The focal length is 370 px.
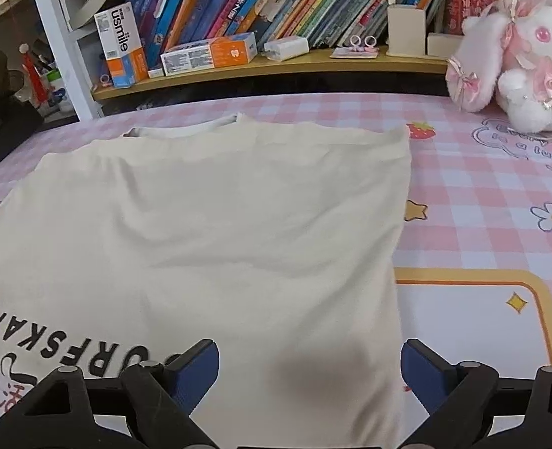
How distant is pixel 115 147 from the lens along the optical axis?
1.513 feet

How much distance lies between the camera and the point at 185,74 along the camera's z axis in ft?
1.80

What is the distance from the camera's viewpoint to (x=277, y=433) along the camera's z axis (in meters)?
0.17

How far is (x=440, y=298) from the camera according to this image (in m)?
0.22

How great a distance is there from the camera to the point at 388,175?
0.30 m

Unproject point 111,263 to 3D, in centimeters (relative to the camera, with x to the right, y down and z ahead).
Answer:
(-14.2, 3.1, 29.8)

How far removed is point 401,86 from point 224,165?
0.968ft

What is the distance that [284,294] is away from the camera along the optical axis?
0.24 metres

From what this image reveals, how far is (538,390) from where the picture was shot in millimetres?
64

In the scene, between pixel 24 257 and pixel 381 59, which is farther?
pixel 381 59

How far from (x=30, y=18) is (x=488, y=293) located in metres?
1.23

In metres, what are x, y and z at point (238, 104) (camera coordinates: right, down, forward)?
(-0.054, -0.169, 0.505)

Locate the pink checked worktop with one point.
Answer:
(495, 203)

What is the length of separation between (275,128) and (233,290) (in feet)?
0.66

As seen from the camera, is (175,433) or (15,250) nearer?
(175,433)

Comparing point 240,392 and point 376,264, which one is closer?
point 240,392

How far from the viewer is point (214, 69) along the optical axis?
21.25 inches

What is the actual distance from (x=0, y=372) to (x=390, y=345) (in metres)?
0.30

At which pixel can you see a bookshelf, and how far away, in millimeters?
(270, 59), 523 millimeters
